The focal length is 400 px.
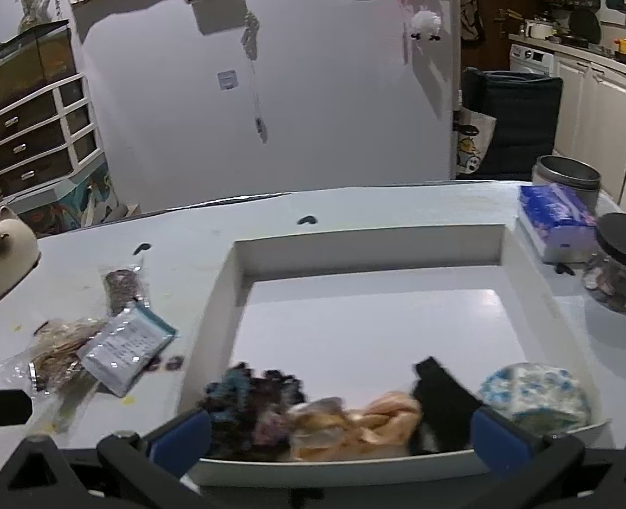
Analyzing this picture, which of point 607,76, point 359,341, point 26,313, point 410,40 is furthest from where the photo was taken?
point 607,76

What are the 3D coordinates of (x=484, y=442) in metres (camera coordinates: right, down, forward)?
(0.053, 0.057, 0.107)

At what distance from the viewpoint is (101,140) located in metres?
1.221

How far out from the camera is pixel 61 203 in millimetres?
1005

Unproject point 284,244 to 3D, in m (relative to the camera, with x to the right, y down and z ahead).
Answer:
(-0.032, -0.012, 0.464)

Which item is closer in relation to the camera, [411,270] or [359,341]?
[359,341]

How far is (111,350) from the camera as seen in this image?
0.379 meters

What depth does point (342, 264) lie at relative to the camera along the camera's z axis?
47.2 cm

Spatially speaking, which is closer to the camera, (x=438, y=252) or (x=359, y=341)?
(x=359, y=341)

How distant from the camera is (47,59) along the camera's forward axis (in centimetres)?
89.6

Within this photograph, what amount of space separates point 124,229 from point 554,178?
2.319 ft

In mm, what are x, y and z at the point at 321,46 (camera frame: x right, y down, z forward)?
(15, -616, 1075)

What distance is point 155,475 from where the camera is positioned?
6.5 centimetres

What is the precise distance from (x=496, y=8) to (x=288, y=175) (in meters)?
2.695

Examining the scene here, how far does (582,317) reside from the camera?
0.362 meters

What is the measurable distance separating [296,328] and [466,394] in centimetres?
19.3

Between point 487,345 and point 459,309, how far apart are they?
5.4 centimetres

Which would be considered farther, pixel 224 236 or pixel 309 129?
pixel 309 129

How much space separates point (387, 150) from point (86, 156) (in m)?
0.973

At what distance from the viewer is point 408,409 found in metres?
0.263

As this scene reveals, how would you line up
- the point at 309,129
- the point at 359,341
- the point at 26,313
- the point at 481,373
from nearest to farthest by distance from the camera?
the point at 481,373 → the point at 359,341 → the point at 26,313 → the point at 309,129

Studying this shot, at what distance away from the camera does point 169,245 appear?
0.587 metres

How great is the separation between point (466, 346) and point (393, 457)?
0.136 m
